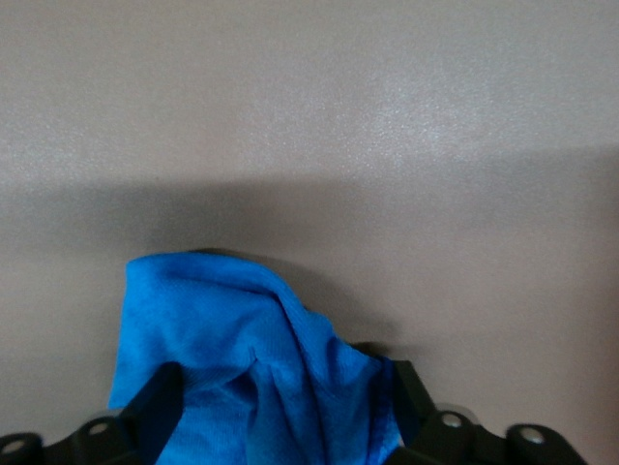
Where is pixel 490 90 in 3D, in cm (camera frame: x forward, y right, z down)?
(13.5, 6.5, -5.2)

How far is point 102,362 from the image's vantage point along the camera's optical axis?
0.151m

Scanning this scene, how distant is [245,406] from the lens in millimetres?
140

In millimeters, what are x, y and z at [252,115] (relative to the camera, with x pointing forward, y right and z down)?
(135, -21, -43)

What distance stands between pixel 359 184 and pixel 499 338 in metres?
0.086

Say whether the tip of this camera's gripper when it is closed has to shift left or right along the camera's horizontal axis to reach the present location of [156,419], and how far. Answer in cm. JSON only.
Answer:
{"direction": "left", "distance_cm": 4.1}

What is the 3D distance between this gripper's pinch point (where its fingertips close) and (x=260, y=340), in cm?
3.9

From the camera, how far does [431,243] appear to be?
14.5cm

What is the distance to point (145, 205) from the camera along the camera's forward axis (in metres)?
0.140

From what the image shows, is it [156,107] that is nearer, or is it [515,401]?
[156,107]

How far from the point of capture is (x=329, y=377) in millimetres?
135

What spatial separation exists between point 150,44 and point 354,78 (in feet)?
0.240

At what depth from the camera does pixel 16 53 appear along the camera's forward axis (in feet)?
0.428

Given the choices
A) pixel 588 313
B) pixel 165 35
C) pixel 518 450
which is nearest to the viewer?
pixel 518 450

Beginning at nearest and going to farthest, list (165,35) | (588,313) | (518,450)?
(518,450), (165,35), (588,313)

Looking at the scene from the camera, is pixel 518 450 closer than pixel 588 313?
Yes

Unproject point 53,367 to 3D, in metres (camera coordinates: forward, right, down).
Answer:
(0.151, -0.105, 0.054)

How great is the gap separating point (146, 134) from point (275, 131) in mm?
47

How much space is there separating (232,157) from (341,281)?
0.206 ft

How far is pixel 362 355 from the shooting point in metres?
0.140

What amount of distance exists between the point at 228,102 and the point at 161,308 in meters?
0.078

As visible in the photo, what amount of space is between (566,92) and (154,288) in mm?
165

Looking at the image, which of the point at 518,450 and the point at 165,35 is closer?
the point at 518,450

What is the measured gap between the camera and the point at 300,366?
0.134 metres

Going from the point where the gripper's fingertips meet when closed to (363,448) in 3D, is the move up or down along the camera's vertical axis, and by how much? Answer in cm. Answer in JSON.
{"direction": "down", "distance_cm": 1.9}

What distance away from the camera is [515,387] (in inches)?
6.15

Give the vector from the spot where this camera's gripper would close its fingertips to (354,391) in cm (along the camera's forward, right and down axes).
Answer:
(-2.7, 2.6, -0.2)
